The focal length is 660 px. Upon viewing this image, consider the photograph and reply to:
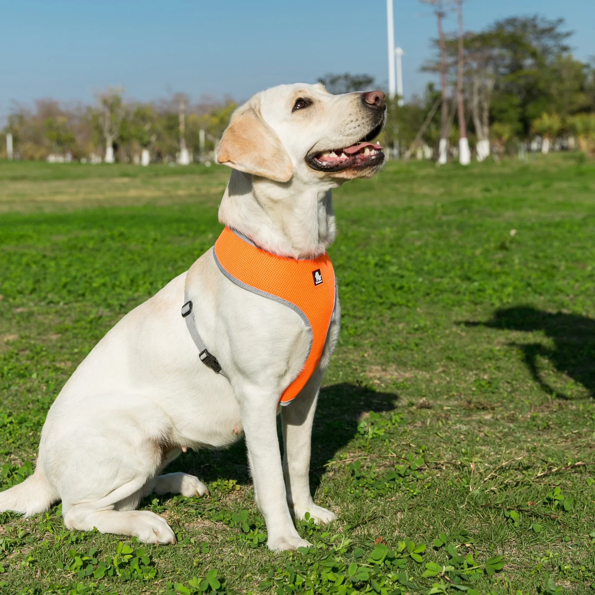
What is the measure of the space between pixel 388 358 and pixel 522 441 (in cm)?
214

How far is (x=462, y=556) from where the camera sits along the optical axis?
316cm

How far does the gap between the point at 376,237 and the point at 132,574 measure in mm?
10930

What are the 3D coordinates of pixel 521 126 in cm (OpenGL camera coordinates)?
(2404, 1830, -7088)

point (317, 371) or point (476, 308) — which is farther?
point (476, 308)

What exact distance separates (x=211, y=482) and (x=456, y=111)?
220ft

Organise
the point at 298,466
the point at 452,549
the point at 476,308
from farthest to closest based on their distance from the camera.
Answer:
the point at 476,308
the point at 298,466
the point at 452,549

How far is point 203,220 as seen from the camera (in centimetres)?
1773

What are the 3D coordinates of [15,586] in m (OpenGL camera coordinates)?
(-1.31, -1.34, -3.06)

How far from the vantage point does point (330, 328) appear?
3514 millimetres

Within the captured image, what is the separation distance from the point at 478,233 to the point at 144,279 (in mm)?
7091

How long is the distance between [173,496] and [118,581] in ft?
2.97

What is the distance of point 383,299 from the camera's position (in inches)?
340

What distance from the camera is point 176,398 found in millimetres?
3504

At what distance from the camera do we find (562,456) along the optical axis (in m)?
4.28

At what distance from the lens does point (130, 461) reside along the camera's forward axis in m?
3.38

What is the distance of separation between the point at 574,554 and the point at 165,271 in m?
8.26

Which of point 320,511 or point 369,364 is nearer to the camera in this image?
point 320,511

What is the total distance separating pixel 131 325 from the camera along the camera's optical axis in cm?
364

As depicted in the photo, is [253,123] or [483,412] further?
[483,412]

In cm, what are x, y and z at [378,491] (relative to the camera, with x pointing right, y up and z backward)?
(48, -114, -391)

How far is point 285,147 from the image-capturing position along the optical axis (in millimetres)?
3250

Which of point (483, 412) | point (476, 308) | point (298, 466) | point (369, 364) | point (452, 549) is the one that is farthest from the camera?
point (476, 308)
